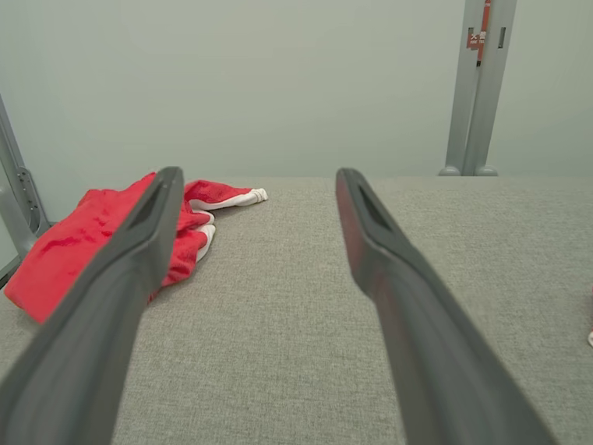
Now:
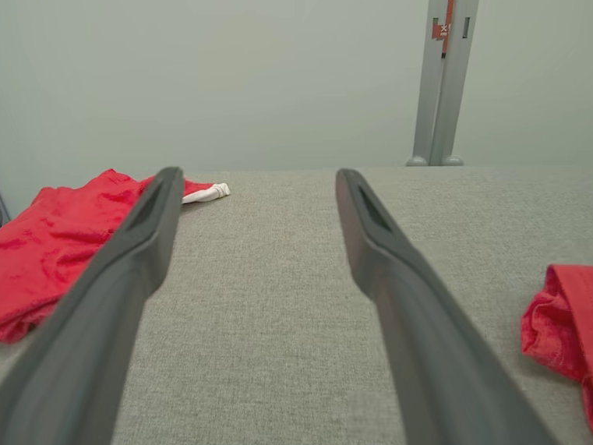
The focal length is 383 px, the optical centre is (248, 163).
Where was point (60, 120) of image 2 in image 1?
[97, 125]
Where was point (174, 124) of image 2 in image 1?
[207, 130]
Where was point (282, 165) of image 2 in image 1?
[312, 172]
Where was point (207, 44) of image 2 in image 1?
[241, 53]
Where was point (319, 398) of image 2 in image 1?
[366, 398]
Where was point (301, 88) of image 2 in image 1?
[334, 96]
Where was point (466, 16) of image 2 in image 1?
[502, 26]
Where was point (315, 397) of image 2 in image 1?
[362, 397]
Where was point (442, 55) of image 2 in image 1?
[477, 64]
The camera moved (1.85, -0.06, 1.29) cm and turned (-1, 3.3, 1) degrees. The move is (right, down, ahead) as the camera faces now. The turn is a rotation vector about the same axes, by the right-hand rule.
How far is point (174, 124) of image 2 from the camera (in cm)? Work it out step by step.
In image 1: (207, 130)
Lens distortion: small
Without the rotation = (207, 130) rotated by (1, -3.3, -1) degrees = (184, 124)
Shift in x = 184 - 174 = 10 px
Pixels from centre = 184 - 248 = -64 px
Depth = (focal length · move right - pixels from centre · move ahead) / shift = (383 · 1.85 - (-64) · 1.29) / 10 = (708.55 - (-82.56)) / 10 = 791.11 / 10 = 79.1 cm
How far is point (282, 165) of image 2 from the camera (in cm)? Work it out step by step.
In image 1: (312, 172)
Lens distortion: small
Without the rotation = (312, 172) rotated by (1, -3.3, -1) degrees = (290, 164)
Shift in x = 290 - 282 = 8 px, too small to triangulate
Depth by eye ≈ 81.2 cm
